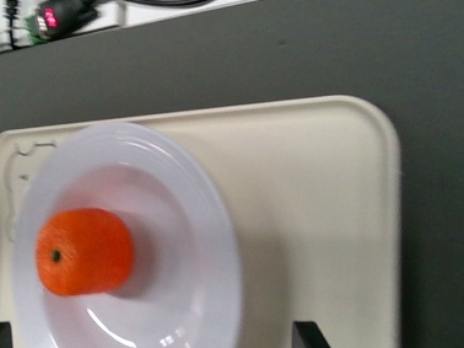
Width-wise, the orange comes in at 2.8 inches.
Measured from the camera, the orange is 12.6 inches away.
